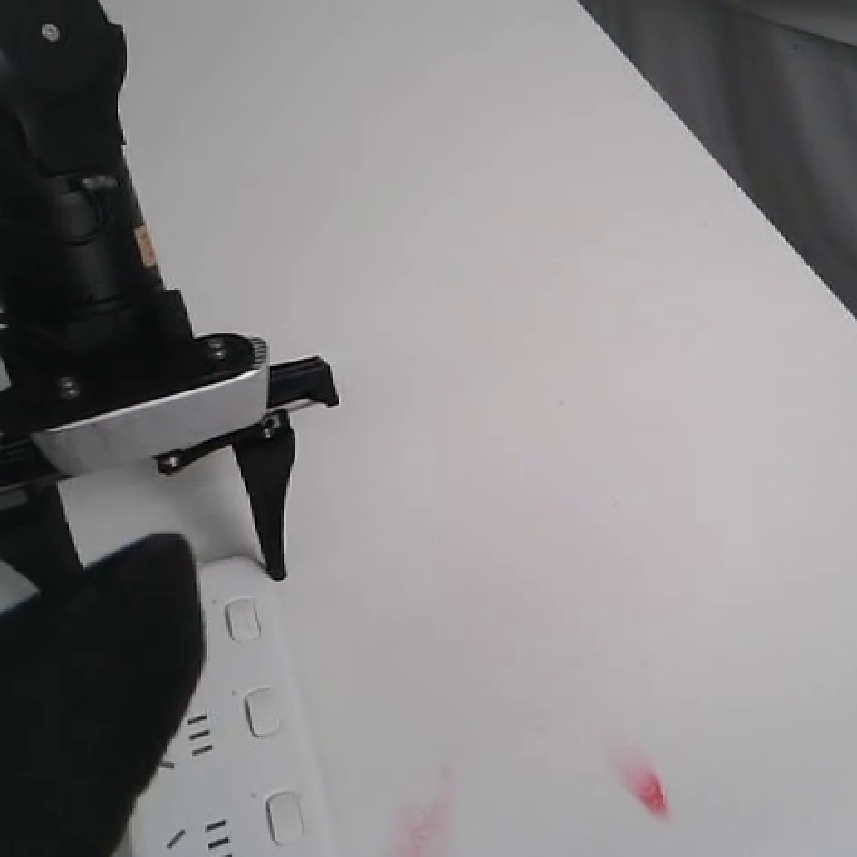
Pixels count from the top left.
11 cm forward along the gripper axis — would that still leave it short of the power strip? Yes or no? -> Yes.
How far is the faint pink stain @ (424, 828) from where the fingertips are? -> 31 cm in a straight line.
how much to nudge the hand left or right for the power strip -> Around 12 cm to the left.
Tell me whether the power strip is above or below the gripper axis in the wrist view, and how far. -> Jog 20 cm down.
